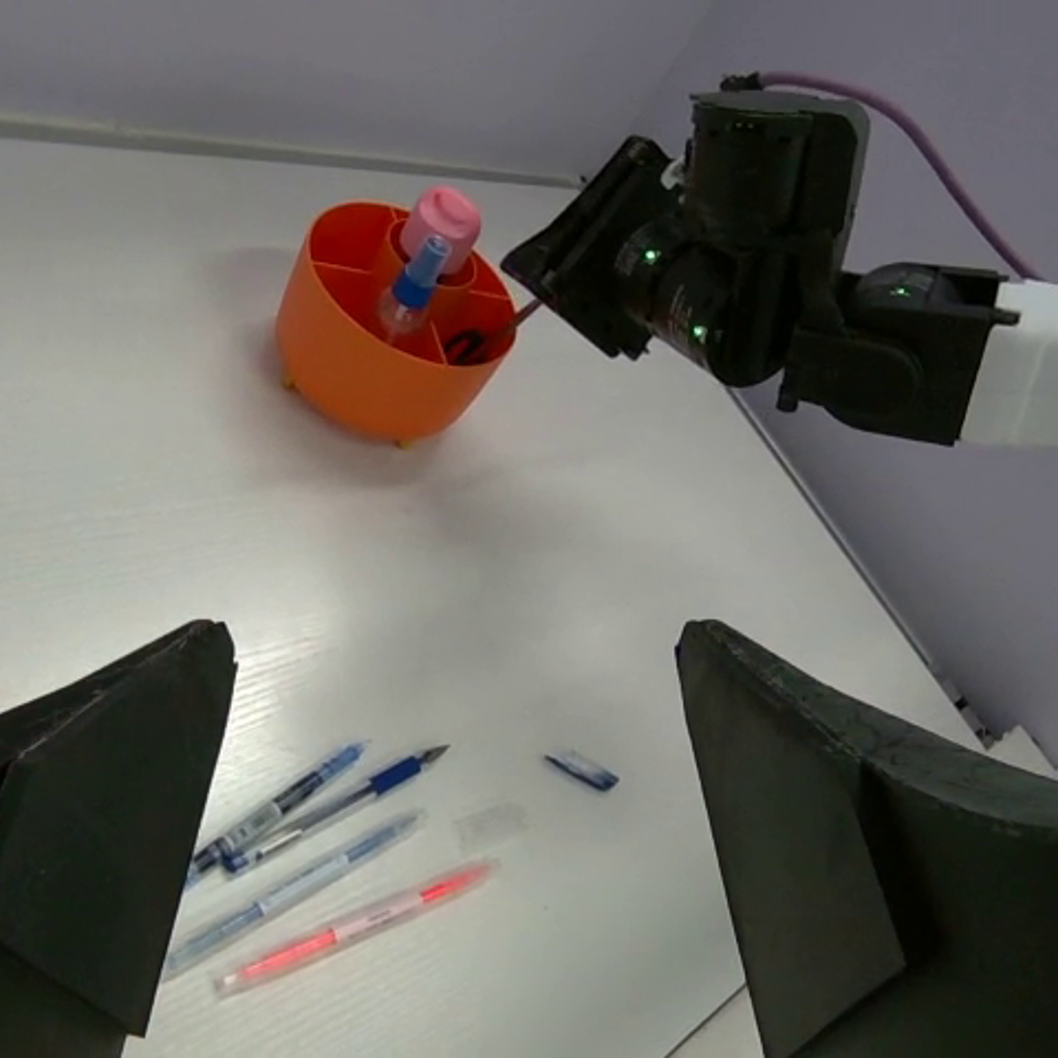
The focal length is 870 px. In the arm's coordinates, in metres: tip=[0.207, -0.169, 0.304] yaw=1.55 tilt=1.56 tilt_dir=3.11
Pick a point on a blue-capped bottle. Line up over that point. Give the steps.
Blue-capped bottle: pixel (404, 303)
Going straight down, the gripper lands at: (152, 978)
Gap right in the image ~ 0.044 m
Gap up in the image ~ 0.337 m
Image right, in the arm's axes = (cos(yaw), sin(yaw)) = (cos(1.55), sin(1.55)) = (0.021, 1.000)
Image up, in the arm's axes = (-sin(yaw), cos(yaw)) = (-1.000, 0.021)
Move = gap right * image right + gap up * image up = 0.044 * (0.021, 1.000) + 0.337 * (-1.000, 0.021) = (-0.336, 0.051) m
Goal = tip + move = (0.207, -0.169) + (-0.336, 0.051) = (-0.129, -0.118) m
Length of the move = sqrt((-0.336)**2 + 0.051**2) = 0.340 m
Lined up already (within 0.02 m)? 0.340 >= 0.02, so no
